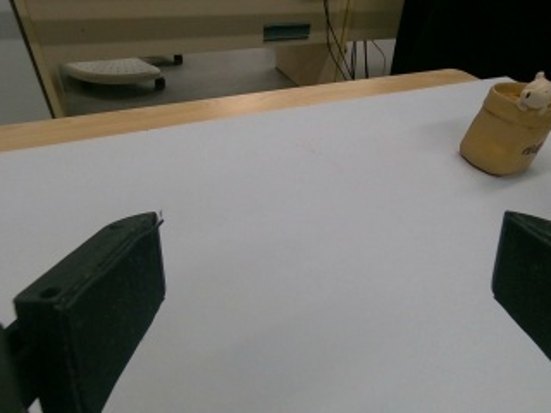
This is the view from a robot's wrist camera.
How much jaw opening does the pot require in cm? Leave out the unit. 7.4
